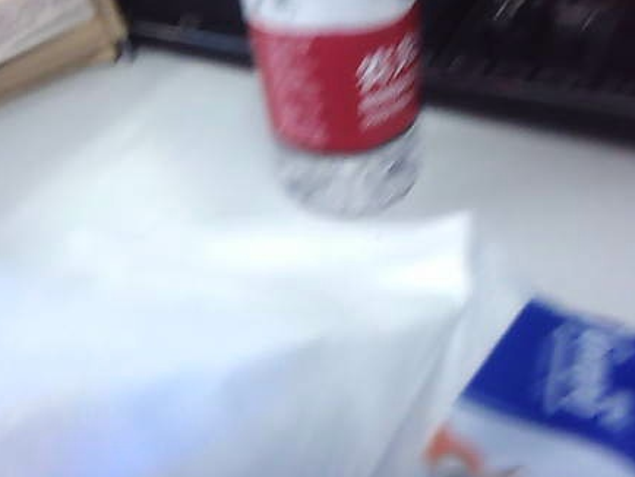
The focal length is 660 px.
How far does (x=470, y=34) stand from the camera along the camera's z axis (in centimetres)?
30.7

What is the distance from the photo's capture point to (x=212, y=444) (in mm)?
221

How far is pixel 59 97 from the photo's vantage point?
15.00 inches

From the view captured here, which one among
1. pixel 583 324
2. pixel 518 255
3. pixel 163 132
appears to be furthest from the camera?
pixel 163 132

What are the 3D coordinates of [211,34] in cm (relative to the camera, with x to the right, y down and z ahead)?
(-5.9, -11.4, 36.9)

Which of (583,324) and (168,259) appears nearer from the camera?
(583,324)

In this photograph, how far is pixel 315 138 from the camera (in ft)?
0.819

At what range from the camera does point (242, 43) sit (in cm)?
35.8

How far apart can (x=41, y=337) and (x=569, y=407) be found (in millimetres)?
198

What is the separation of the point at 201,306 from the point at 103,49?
0.703 ft

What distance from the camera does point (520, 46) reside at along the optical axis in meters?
0.297

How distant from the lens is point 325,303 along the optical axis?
250 mm

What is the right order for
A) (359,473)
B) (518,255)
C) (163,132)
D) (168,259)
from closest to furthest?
(359,473), (518,255), (168,259), (163,132)

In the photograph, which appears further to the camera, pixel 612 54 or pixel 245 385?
pixel 612 54

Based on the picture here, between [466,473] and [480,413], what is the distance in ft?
0.045

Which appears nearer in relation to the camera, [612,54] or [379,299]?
[379,299]

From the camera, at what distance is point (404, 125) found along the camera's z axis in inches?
10.13

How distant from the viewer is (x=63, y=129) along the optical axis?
35.7 centimetres

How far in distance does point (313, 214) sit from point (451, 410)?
0.153 m

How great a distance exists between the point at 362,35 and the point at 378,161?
2.14 inches

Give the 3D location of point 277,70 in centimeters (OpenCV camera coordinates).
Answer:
(-1.4, -6.0, 23.5)

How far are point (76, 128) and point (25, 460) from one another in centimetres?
19.1

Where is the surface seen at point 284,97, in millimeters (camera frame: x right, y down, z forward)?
(-12, -52, 243)
